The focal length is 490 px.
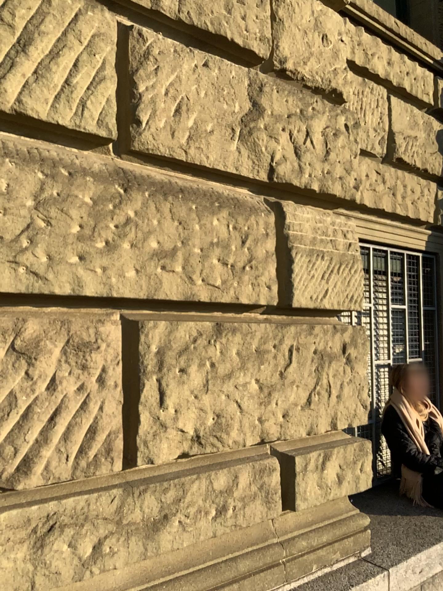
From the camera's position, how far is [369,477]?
7.19 ft

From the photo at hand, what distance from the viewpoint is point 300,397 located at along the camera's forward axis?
1.94 meters

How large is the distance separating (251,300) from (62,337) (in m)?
0.72

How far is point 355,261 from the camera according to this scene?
224 cm

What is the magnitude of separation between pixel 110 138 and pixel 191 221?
1.22 ft

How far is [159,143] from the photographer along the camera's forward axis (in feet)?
5.52

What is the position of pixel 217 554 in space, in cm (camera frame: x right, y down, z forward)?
(-1, 91, 170)

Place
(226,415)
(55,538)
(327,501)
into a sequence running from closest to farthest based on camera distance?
(55,538) → (226,415) → (327,501)

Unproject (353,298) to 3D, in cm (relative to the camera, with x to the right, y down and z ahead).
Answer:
(59, 4, 219)

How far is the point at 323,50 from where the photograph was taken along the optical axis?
2297mm

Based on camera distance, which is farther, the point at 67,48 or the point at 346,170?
the point at 346,170

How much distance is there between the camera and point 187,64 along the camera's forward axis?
1.79 metres

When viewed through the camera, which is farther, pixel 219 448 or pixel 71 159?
pixel 219 448

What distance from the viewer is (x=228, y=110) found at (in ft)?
6.17

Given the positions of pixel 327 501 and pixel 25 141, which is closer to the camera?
pixel 25 141

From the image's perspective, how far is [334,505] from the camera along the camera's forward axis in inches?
82.3

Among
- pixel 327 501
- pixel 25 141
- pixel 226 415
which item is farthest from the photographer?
pixel 327 501

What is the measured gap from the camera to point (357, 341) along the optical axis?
218 centimetres

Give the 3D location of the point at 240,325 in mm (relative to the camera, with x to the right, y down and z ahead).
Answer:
(70, 132, 1783)

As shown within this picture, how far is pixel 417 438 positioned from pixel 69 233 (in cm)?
240

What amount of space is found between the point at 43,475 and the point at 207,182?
1100mm

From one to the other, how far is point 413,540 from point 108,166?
2.08 meters

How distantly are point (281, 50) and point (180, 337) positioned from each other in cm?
132
